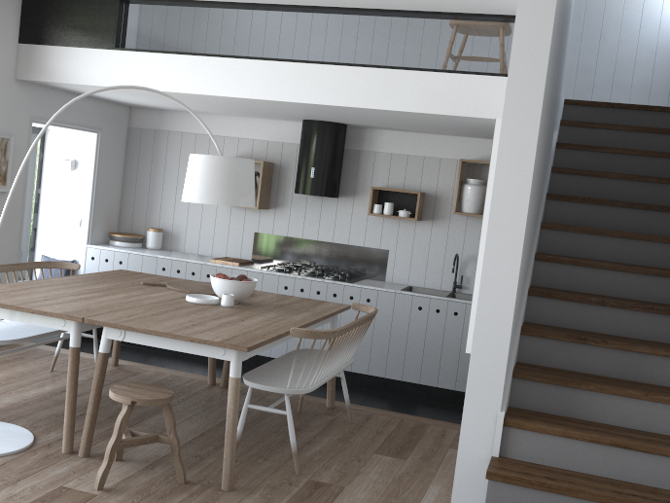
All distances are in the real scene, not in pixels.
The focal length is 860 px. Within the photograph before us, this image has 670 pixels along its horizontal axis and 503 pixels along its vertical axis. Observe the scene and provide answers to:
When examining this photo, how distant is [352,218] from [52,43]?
309 cm

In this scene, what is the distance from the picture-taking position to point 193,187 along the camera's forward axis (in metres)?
5.06

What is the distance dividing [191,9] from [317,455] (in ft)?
11.5

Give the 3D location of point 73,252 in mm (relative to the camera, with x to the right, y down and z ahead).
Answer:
(-2556, 9, 8287)

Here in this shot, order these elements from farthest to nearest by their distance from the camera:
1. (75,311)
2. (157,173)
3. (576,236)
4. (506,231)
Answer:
1. (157,173)
2. (576,236)
3. (75,311)
4. (506,231)

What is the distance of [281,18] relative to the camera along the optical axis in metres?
6.31

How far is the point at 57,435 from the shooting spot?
190 inches

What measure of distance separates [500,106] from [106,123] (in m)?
4.14

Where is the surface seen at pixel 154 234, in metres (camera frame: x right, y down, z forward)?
(-1.80, -0.16, 8.45)

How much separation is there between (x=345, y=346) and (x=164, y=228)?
13.0 ft

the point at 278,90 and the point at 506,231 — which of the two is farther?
the point at 278,90

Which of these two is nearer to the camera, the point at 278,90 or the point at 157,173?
the point at 278,90

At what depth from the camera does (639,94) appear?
7405mm

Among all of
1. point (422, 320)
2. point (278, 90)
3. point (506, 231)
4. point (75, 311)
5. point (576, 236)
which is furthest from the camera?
point (422, 320)

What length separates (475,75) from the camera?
5.88 metres

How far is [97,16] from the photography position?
6625 millimetres

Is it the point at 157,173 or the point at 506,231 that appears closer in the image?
the point at 506,231

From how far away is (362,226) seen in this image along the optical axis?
8087mm

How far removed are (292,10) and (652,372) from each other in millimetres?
3554

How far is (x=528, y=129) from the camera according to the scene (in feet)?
13.4

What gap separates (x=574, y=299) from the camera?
16.0 ft

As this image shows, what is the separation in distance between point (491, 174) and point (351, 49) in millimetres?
2153

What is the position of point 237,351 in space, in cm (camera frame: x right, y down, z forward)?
(-49, 50, 431)
